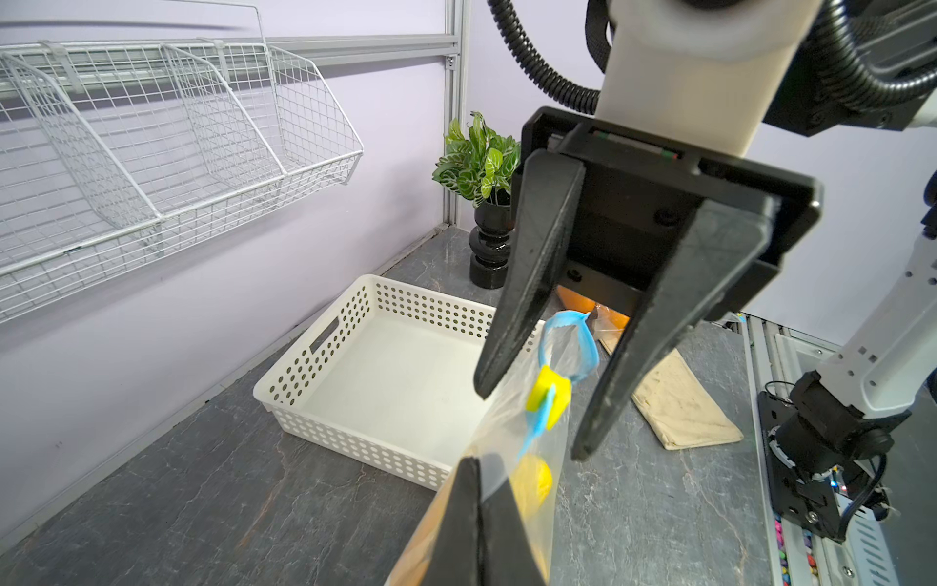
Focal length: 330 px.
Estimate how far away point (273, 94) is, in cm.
43.1
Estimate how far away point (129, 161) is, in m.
0.343
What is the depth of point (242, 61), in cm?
38.5
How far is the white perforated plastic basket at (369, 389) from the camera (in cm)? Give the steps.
True size ≈ 26.1 cm
Opposite edges: (348, 455), (414, 287)
Size in the image = √((414 - 348)² + (455 - 287)²) = 180 px
Depth = focal length · true size / size in the image = 330 · 26.1 / 180 = 47.9 cm
